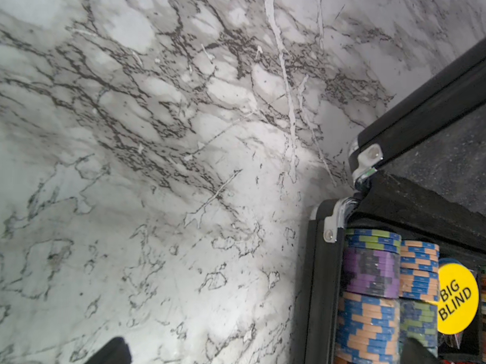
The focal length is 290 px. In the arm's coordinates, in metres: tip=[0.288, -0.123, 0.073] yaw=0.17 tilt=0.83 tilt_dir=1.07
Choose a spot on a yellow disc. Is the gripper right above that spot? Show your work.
Yellow disc: pixel (457, 281)
Spot straight below the gripper: (184, 305)
Error right in the image ≈ 0.189 m
Error up in the image ≈ -0.001 m
Image right, in the arm's axes = (cos(yaw), sin(yaw)) = (cos(0.17), sin(0.17)) = (0.986, 0.169)
Image up, in the arm's axes = (-sin(yaw), cos(yaw)) = (-0.169, 0.986)
Move = error right · image right + error up · image up = 0.189 · (0.986, 0.169) + (-0.001) · (-0.169, 0.986) = (0.187, 0.031) m
Goal = tip + move = (0.288, -0.123) + (0.187, 0.031) = (0.475, -0.092) m
Distance to move = √(0.187² + 0.031²) = 0.190 m
Lined up (within 0.02 m)? 0.190 ≥ 0.02, so no
